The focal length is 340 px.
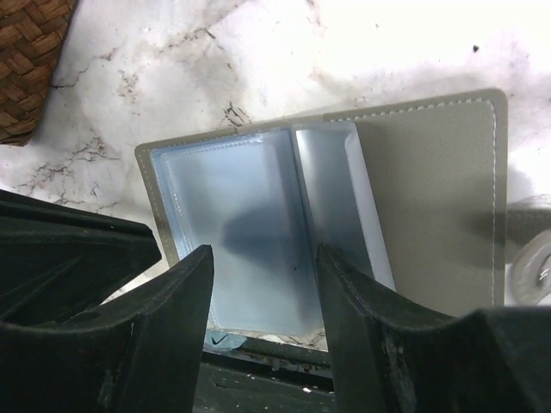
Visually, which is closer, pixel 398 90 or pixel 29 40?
pixel 398 90

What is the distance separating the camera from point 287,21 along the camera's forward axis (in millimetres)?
130

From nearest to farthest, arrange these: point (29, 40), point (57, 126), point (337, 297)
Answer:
point (337, 297) < point (29, 40) < point (57, 126)

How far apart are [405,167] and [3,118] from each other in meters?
0.20

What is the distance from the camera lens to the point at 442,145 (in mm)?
123

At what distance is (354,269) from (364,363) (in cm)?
4.4

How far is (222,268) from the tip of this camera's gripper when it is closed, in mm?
27

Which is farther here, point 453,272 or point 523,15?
point 453,272

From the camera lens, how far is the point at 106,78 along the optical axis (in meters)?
0.17

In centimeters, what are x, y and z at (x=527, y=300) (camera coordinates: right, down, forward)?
(9.8, 3.6, 13.2)

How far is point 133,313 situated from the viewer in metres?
0.08

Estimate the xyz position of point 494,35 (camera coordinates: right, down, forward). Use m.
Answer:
(0.070, -0.056, 0.108)

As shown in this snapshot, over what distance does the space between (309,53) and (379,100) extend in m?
0.03

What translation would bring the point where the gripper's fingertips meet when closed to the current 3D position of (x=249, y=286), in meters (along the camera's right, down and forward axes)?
(-0.008, 0.018, 0.012)

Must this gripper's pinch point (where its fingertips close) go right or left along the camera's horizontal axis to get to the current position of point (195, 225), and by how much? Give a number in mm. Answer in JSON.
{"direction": "left", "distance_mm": 33}

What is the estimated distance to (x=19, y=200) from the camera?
129mm

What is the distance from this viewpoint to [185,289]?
0.10 m

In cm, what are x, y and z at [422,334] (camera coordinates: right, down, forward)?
(1.8, 1.6, 4.3)

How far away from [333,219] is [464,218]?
0.05 meters

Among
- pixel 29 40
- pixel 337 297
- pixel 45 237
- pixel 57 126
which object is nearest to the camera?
pixel 337 297

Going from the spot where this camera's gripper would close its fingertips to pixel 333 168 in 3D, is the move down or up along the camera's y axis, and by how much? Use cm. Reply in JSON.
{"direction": "up", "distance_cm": 3.5}

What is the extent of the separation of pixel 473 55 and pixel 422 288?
9.2 cm

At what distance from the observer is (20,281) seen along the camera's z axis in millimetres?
121

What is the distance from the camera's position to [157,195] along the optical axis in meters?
0.18

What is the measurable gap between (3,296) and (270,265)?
10.0 cm

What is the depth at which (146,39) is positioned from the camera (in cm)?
15.5
